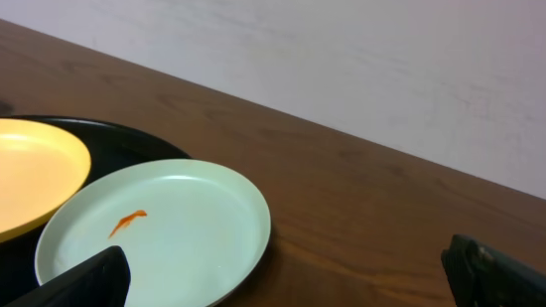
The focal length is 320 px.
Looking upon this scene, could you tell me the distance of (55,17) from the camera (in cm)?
67.2

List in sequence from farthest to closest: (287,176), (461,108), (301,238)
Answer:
(461,108), (287,176), (301,238)

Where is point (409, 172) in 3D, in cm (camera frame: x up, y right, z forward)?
(-3.2, 23.1, 53.9)

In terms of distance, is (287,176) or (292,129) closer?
(287,176)

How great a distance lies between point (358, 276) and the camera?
1.062ft

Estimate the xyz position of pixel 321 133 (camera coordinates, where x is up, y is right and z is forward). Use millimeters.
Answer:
(36, 88, 589)

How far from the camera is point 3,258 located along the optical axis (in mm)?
255

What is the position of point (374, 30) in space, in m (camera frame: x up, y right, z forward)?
(0.203, 0.168, 0.524)

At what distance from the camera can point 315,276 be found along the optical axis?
12.26 inches

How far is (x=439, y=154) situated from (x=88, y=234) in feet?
1.84

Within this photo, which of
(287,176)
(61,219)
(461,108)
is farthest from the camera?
(461,108)

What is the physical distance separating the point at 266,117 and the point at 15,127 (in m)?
0.36

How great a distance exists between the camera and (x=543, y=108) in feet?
1.66

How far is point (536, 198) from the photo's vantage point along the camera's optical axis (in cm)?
56.8

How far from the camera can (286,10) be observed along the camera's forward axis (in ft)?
1.79

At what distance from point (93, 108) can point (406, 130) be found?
1.706 ft

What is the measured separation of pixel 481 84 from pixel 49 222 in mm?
607

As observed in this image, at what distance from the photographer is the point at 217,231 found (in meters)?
0.31

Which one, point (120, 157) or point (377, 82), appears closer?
point (120, 157)

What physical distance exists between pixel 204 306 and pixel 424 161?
49.3 cm

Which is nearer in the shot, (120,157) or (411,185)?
(120,157)

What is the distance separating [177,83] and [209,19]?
137mm

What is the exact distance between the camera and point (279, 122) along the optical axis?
0.59 meters
